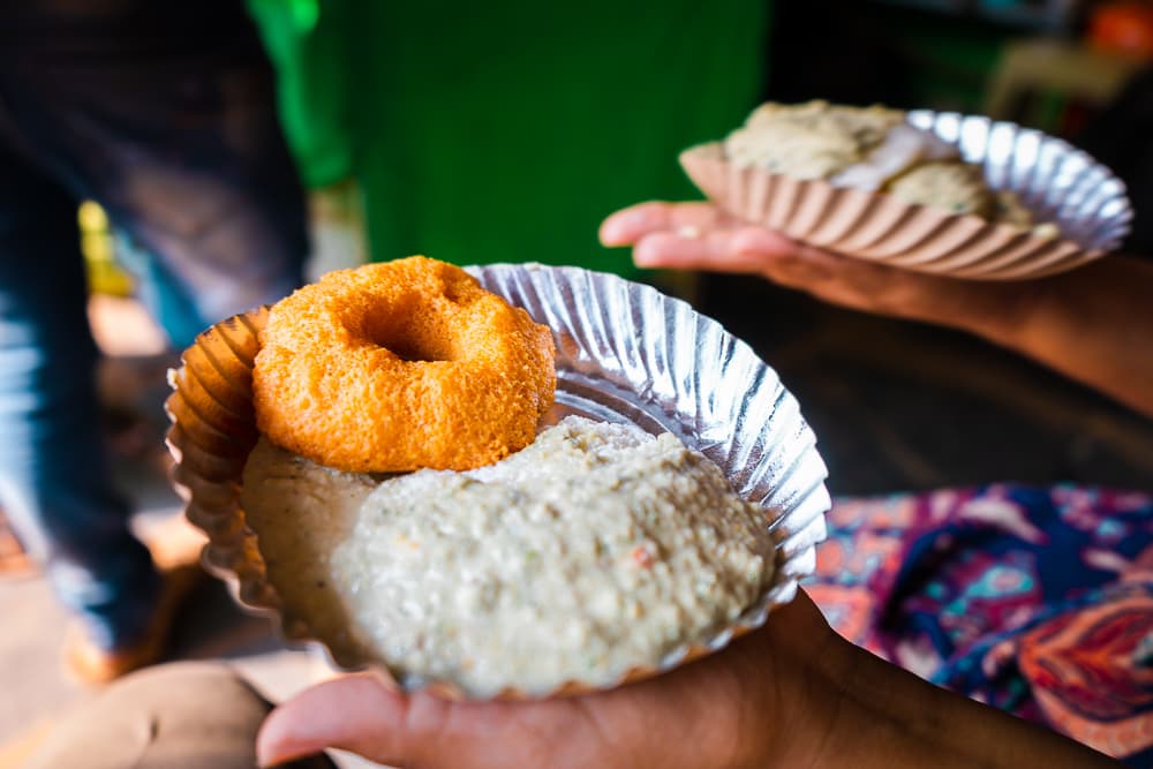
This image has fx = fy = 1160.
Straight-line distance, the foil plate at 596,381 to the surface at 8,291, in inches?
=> 9.9 in
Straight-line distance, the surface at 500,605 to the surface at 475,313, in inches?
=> 3.3 in
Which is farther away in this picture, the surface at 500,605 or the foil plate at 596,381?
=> the foil plate at 596,381
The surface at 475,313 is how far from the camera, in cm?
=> 28.9 cm
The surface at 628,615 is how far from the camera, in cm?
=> 23.4 cm
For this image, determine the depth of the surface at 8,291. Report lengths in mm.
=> 430 mm
